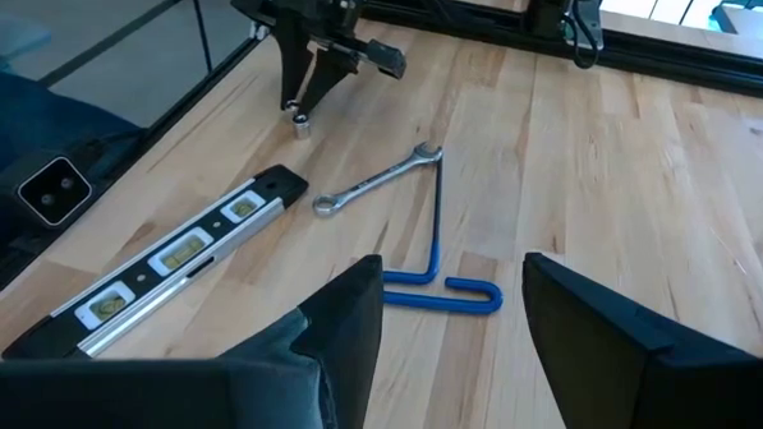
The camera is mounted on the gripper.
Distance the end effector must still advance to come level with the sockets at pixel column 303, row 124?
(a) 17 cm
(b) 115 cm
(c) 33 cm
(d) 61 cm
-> c
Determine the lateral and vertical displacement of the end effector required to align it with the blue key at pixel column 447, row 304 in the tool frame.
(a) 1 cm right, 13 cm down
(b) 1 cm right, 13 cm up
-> a
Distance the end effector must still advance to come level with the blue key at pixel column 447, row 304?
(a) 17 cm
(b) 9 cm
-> a
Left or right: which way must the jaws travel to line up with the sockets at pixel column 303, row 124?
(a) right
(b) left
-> b
